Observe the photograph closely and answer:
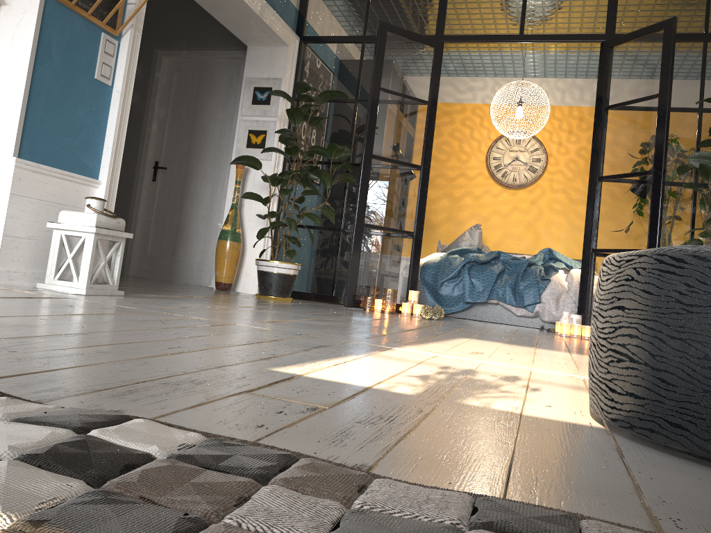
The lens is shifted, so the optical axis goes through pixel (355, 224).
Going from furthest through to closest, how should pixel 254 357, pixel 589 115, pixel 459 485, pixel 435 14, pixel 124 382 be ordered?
pixel 589 115 → pixel 435 14 → pixel 254 357 → pixel 124 382 → pixel 459 485

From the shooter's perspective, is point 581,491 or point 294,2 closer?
point 581,491

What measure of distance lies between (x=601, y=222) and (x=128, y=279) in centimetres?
388

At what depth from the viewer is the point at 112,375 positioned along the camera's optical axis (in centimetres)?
110

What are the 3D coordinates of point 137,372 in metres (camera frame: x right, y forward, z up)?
(-0.41, 1.16, -0.28)

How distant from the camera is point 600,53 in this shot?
191 inches

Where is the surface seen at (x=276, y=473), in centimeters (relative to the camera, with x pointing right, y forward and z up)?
(-8, 61, -25)

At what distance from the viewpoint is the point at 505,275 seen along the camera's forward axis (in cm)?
540

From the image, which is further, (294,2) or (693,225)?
(294,2)

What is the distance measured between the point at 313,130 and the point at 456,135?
2.87m

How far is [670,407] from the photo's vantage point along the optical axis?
0.97m

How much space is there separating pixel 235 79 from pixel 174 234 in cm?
164

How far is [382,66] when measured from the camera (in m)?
4.93

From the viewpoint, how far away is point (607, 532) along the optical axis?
55cm

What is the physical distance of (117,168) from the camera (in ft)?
11.5

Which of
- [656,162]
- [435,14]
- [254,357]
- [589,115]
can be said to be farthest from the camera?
[589,115]

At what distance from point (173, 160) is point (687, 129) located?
458cm

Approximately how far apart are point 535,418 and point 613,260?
34 centimetres

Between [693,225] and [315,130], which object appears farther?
[315,130]

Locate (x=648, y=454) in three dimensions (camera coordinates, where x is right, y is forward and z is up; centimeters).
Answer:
(47, 98, -37)

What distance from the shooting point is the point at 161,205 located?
6.13 meters

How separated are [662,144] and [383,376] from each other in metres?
3.55

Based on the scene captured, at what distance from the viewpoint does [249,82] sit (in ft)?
18.3
